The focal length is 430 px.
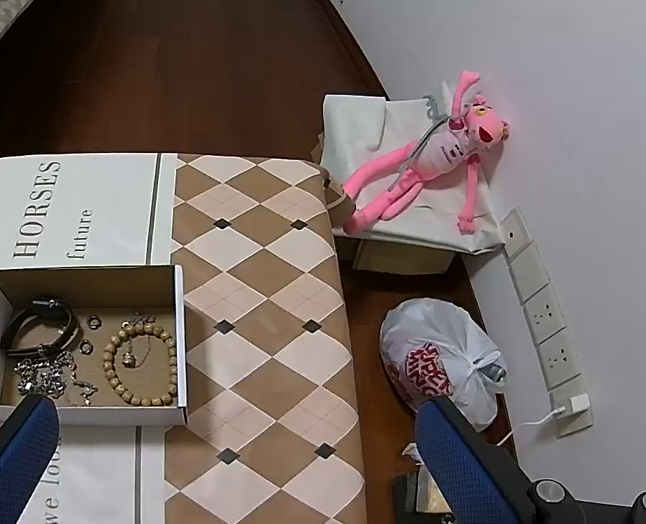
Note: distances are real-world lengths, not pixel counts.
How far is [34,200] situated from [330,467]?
42.5 cm

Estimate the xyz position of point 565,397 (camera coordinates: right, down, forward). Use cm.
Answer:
(45.5, 23.5, 66.9)

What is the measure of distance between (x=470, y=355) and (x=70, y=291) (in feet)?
2.23

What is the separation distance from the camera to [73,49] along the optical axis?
1286 millimetres

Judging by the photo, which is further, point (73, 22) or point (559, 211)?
point (73, 22)

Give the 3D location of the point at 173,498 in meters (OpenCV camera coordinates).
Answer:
(-0.114, 0.193, 0.296)

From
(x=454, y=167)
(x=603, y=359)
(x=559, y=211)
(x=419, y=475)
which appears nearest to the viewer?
(x=603, y=359)

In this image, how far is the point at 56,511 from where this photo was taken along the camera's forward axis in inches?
10.16

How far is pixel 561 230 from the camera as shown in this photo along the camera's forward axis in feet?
2.29

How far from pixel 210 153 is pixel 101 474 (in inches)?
38.35

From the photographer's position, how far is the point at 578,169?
64.5 centimetres

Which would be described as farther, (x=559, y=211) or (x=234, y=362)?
(x=559, y=211)

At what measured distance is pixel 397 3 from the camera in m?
1.17

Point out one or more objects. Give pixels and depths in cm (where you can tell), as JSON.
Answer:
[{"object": "checked cloth", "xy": [275, 290], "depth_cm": 42.6}, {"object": "power strip", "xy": [547, 325], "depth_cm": 73.2}, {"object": "black watch", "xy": [40, 328], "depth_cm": 33.6}, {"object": "wooden bead bracelet", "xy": [142, 363]}, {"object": "pink plush toy", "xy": [435, 157], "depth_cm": 88.2}, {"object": "plastic bag", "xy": [442, 360], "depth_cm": 72.7}]

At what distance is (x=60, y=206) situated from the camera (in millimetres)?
414

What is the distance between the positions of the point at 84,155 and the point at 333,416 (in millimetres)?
417

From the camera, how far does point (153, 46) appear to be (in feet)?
4.51

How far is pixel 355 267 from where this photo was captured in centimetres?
92.6
